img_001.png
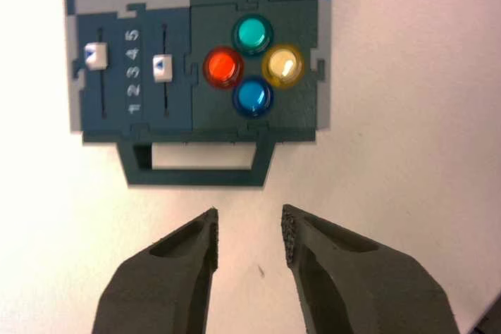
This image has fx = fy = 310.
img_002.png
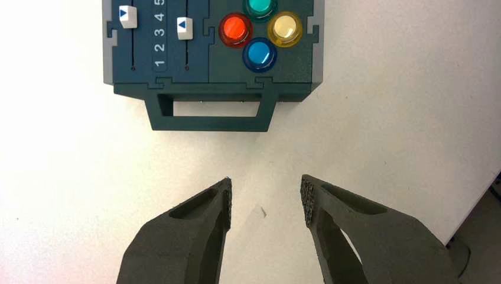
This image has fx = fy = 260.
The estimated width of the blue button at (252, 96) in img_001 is 3 cm.
